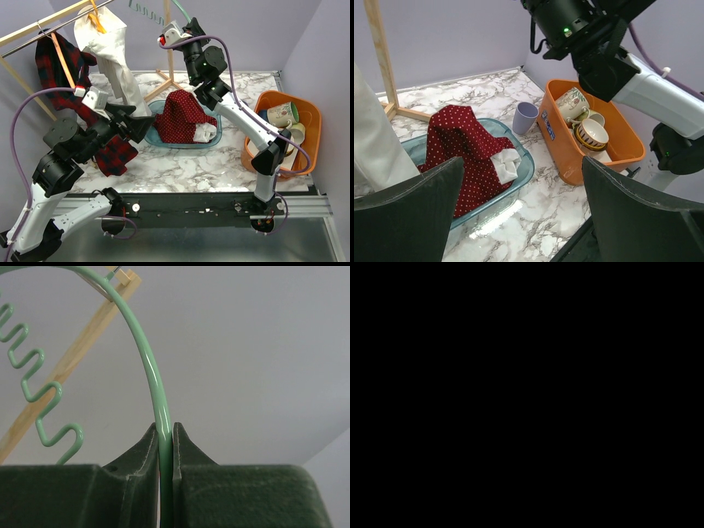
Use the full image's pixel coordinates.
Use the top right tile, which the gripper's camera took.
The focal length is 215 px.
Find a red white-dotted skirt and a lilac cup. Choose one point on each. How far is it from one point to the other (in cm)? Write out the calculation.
Red white-dotted skirt: at (464, 142), depth ≈ 48.7 cm
Lilac cup: at (524, 117), depth ≈ 70.9 cm
Gap in the image plane ≈ 15.2 cm
Depth gap = 70.9 - 48.7 = 22.2 cm
Distance = √(gap in the image plane² + depth gap²) = √(15.2² + 22.2²) = 26.9 cm
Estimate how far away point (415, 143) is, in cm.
61.4
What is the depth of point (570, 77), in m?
0.975
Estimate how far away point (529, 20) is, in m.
0.942
